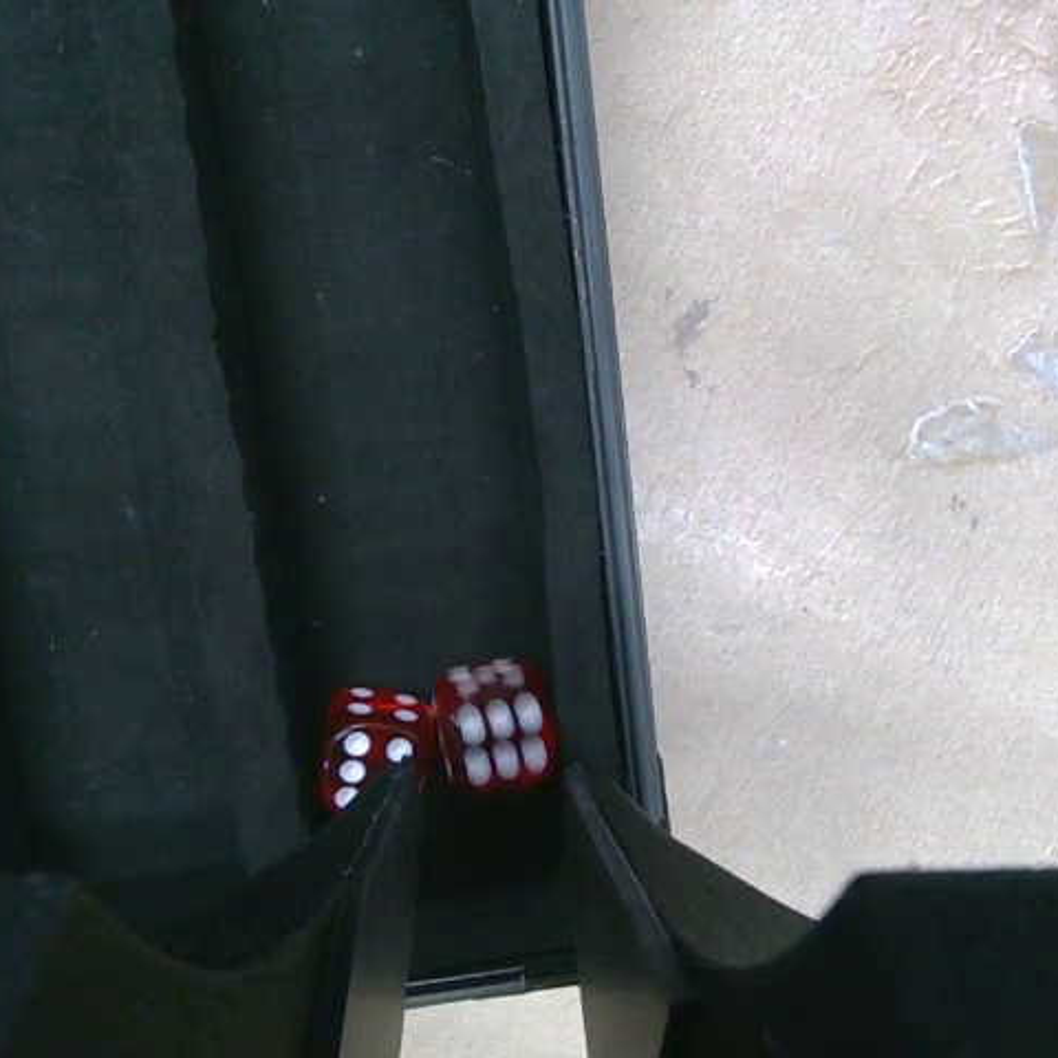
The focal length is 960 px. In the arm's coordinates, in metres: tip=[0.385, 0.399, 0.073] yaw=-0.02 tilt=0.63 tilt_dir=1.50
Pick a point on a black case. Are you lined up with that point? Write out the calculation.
Black case: pixel (89, 375)
Spot straight below the gripper: (489, 762)
Gap right in the picture ~ -0.065 m
Gap up in the picture ~ 0.062 m
Picture right, in the arm's axes = (cos(yaw), sin(yaw)) = (cos(-0.02), sin(-0.02)) = (1.000, -0.020)
Picture up, in the arm's axes = (-sin(yaw), cos(yaw)) = (0.020, 1.000)
Move = gap right * picture right + gap up * picture up = -0.065 * (1.000, -0.020) + 0.062 * (0.020, 1.000) = (-0.064, 0.063) m
New position = tip + move = (0.385, 0.399) + (-0.064, 0.063) = (0.321, 0.462) m
Length of the move = sqrt((-0.064)**2 + 0.063**2) = 0.090 m
Lined up (within 0.02 m)? 0.090 >= 0.02, so no
